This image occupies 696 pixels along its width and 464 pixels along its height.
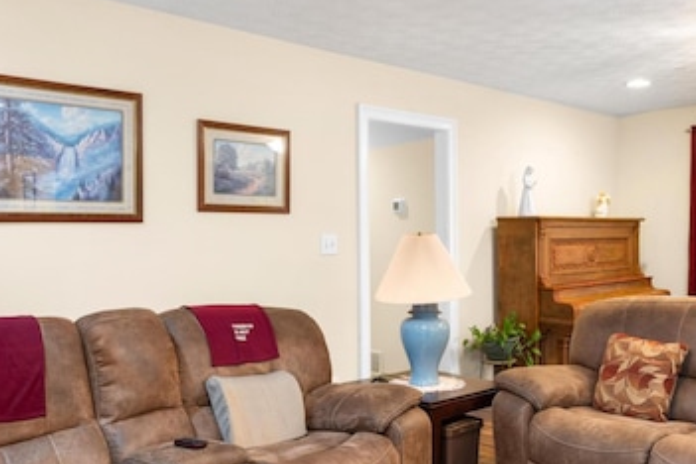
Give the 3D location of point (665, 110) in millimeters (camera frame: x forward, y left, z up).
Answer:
(6028, -2890, 1114)

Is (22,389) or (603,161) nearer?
(22,389)

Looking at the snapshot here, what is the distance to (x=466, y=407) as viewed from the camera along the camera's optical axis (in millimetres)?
3205

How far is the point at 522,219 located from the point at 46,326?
3.38m

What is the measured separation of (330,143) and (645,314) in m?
2.09

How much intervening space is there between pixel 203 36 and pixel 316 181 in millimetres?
1027

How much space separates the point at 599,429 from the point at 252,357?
156cm

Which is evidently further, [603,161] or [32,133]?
[603,161]

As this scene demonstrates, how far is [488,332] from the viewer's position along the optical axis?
16.9ft

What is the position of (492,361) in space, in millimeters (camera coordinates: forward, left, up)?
(5043, -1075, -960)

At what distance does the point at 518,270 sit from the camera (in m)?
5.16

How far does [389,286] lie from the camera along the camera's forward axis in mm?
3364

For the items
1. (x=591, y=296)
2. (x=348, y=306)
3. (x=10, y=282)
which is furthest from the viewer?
(x=591, y=296)

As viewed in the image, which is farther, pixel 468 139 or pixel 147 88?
pixel 468 139

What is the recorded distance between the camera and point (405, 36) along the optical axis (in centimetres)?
389

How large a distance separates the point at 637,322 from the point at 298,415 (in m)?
1.74

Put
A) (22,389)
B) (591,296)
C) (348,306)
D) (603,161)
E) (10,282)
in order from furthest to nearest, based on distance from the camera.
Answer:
(603,161)
(591,296)
(348,306)
(10,282)
(22,389)

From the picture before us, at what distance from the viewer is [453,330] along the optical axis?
198 inches

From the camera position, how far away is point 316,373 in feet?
11.0

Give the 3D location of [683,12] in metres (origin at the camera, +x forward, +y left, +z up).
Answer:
(3.32, -1.69, 1.11)

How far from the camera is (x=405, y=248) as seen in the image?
3411 mm

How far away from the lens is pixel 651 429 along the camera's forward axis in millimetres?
2836

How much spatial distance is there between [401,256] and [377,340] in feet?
10.3
